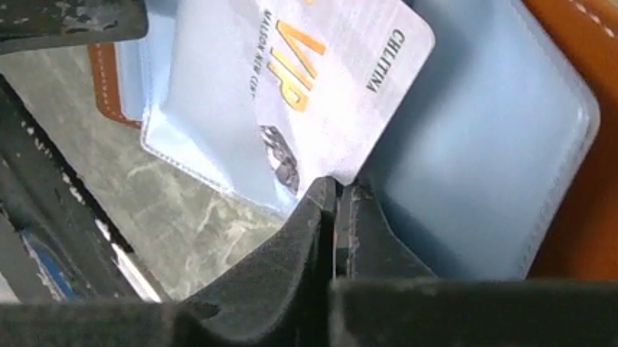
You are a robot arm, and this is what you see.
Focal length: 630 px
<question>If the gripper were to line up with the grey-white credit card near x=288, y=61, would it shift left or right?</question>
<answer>left</answer>
